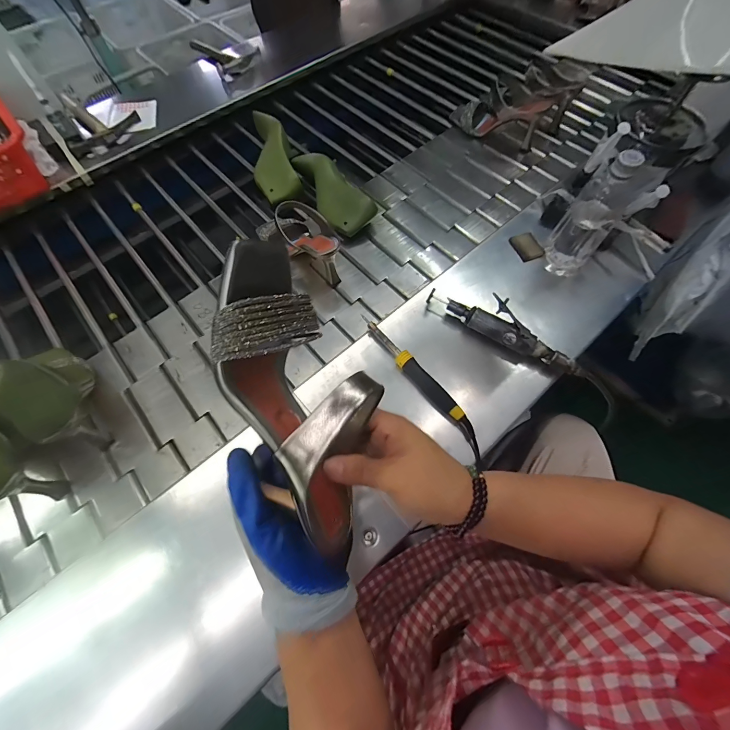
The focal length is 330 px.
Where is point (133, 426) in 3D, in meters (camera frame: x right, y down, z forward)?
(-0.365, 0.097, 0.522)

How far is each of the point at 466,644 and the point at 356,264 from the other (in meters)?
0.580

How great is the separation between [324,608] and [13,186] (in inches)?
37.60

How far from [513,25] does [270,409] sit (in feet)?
5.587

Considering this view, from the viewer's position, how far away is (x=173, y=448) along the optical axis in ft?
1.643

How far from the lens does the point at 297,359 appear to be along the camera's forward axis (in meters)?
0.555

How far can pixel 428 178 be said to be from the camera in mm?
754

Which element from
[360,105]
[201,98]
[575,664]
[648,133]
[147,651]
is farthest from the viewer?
[201,98]

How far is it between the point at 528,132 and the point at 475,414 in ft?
2.314

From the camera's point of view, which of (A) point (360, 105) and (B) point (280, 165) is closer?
(B) point (280, 165)

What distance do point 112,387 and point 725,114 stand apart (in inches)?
44.19

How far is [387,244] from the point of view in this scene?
653 mm

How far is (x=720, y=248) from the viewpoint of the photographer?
0.690 meters

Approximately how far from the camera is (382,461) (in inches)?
10.00

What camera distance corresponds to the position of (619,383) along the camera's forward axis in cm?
113.6

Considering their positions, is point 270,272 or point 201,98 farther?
point 201,98

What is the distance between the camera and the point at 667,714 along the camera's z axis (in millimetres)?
167

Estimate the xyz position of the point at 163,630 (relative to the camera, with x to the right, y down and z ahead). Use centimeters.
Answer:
(-25.3, 33.2, 41.5)

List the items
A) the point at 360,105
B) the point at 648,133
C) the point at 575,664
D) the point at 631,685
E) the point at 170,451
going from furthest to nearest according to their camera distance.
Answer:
the point at 360,105
the point at 648,133
the point at 170,451
the point at 575,664
the point at 631,685

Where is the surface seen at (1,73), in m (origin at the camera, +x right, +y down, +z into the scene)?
(-0.788, -0.631, 0.717)

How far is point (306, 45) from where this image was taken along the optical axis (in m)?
1.382

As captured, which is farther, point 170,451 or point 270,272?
point 170,451

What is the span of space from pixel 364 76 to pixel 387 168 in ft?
1.444
